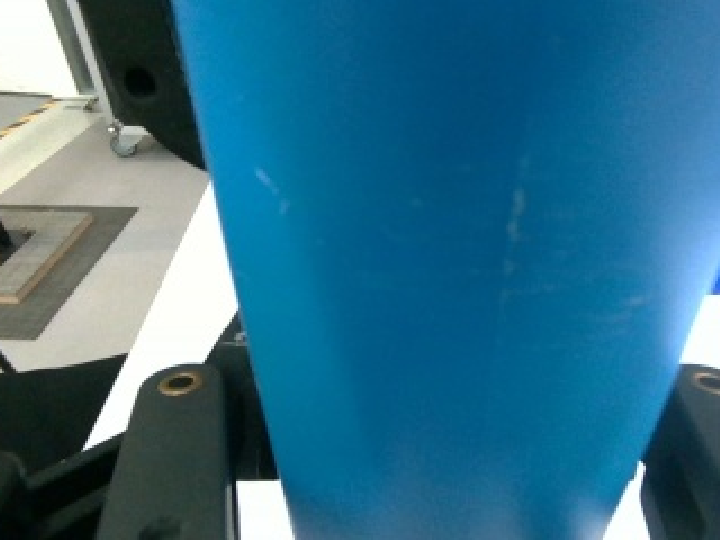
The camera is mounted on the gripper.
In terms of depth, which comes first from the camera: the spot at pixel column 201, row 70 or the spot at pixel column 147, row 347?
Comparing the spot at pixel column 201, row 70 and the spot at pixel column 147, row 347, the smaller distance from the camera belongs to the spot at pixel column 201, row 70.
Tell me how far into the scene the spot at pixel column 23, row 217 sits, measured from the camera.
The picture puts the spot at pixel column 23, row 217 at a depth of 1571 mm.
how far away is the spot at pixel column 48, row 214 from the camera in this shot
The camera sees the spot at pixel column 48, row 214 at a depth of 1579 mm.
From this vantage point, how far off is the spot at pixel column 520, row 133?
The picture puts the spot at pixel column 520, row 133 at a depth of 35 mm.
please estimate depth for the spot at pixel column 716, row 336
From where the picture was taken, the spot at pixel column 716, row 336 is about 244 mm away.
